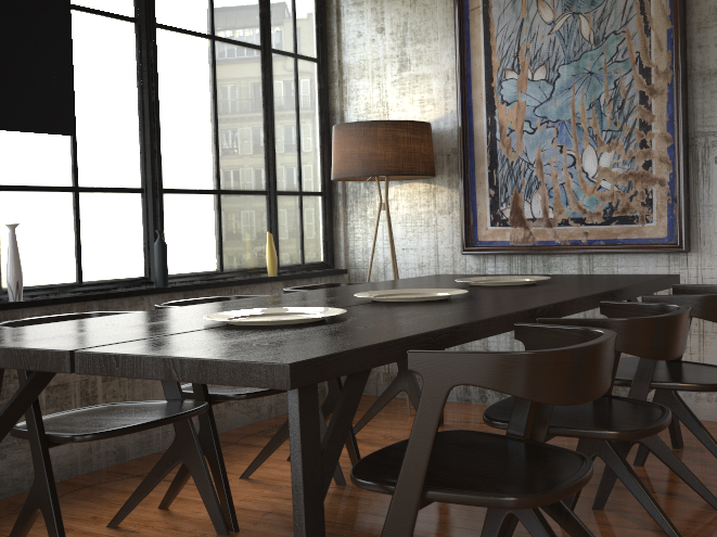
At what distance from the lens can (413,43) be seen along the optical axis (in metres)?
7.21

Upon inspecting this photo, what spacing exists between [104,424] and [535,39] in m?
4.19

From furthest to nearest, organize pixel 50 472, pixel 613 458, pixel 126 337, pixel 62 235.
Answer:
pixel 62 235
pixel 613 458
pixel 50 472
pixel 126 337

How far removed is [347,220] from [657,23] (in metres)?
2.81

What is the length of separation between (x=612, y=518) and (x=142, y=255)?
3243 mm

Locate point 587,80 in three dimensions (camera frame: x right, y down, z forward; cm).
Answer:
(155, -127, 641)

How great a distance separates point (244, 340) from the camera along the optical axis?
2995mm

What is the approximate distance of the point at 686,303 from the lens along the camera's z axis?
13.9 feet

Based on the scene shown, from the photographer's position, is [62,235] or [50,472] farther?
[62,235]

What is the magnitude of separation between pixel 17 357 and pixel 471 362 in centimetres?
141

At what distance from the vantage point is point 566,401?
8.67 ft

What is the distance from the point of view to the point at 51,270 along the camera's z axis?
5441 millimetres

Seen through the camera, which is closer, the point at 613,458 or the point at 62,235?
the point at 613,458

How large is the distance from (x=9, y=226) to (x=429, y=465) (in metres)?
3.21

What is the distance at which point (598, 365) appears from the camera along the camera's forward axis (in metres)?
2.74

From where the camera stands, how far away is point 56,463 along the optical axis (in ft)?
17.5

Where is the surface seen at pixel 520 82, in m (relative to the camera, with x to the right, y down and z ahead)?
(1.14, -1.30, 6.69)

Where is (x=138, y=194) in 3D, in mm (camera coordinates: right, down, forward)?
(-1342, -452, 5971)

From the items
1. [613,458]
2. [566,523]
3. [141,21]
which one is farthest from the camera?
[141,21]

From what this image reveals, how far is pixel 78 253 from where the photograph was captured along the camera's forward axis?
5.59 metres

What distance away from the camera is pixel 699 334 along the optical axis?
6.15 metres

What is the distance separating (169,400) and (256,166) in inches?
114

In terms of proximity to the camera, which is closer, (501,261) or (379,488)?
(379,488)
